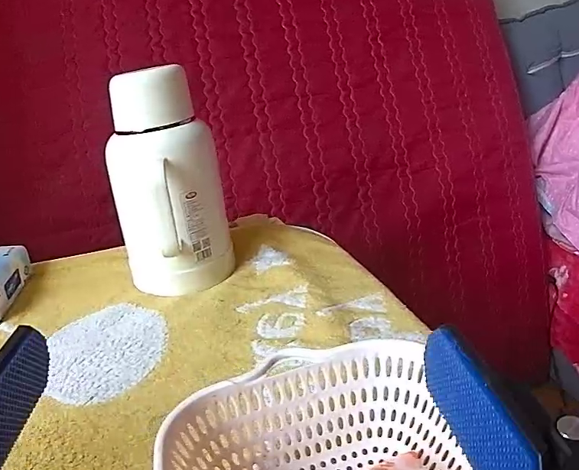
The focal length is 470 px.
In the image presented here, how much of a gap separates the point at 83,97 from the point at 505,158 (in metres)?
1.025

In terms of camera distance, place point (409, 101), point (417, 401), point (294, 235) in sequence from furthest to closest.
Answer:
point (409, 101), point (294, 235), point (417, 401)

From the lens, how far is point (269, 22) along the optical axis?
0.992 metres

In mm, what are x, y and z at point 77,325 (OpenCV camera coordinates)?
(-219, 99, 452)

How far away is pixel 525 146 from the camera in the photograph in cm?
111.5

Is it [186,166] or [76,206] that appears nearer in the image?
[186,166]

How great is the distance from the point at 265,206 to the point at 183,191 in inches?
21.91

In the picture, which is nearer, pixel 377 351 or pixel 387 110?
pixel 377 351

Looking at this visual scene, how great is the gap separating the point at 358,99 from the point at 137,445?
2.976 feet

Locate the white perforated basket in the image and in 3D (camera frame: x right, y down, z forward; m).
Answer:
[291,387], at (0.003, 0.089, 0.266)

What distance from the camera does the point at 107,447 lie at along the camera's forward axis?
29.7 cm

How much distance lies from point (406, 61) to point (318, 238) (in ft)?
2.104

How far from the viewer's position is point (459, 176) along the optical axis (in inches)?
42.57

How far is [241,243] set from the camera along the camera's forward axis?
0.601 m

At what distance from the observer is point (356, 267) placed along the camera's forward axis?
54.7cm

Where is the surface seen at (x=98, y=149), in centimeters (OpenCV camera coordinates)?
(-41.4, -18.5, 95.3)

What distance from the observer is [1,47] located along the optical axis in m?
0.875

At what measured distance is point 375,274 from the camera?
106.2 cm
